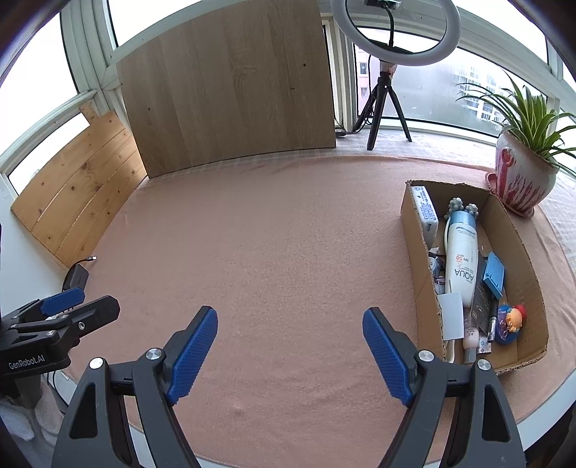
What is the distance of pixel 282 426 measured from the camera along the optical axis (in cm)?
17.0

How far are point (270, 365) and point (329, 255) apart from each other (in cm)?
15.9

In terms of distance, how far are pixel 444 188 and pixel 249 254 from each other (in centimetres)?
30.6

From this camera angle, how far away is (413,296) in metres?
0.233

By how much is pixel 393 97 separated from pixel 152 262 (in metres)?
0.617

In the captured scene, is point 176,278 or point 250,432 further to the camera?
point 176,278

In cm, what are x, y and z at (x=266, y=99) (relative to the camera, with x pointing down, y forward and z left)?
(-33.7, 41.3, 4.9)

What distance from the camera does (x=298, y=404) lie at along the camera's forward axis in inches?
7.22

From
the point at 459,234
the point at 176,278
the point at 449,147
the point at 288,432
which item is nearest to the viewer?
the point at 288,432

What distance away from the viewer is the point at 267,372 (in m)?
0.210

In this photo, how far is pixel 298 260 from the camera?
11.62 inches

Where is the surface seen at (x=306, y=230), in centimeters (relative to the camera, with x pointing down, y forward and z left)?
(-2.8, 32.6, -2.5)

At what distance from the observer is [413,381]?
0.058m

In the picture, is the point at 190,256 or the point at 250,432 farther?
the point at 190,256

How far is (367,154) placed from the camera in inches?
17.39

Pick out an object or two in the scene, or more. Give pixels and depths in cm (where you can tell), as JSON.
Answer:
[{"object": "pale wooden board", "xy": [230, 86], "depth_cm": 39.3}, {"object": "cardboard box", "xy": [414, 252], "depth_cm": 24.2}, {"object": "tripod", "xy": [381, 91], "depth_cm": 37.1}, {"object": "white AQUA bottle", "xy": [461, 259], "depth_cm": 20.1}, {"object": "small white printed packet", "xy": [427, 212], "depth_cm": 22.9}, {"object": "red-and-white potted plant", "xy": [522, 180]}]

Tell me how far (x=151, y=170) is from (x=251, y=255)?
0.500 metres

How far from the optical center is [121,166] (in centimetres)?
49.6
